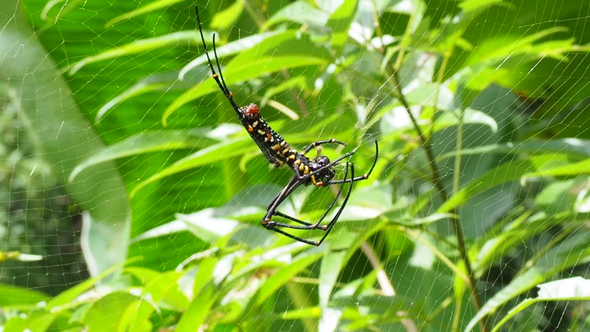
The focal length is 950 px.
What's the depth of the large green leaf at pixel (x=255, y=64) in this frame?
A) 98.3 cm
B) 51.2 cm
B

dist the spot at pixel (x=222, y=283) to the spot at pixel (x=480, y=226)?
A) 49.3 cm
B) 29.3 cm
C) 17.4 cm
C

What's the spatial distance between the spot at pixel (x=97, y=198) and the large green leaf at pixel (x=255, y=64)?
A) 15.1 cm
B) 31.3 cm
A

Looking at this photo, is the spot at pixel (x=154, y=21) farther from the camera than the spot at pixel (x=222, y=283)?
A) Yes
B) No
A

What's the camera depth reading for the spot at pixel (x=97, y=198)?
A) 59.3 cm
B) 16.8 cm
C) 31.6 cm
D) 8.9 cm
A

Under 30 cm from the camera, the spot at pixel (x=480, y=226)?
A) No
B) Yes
A

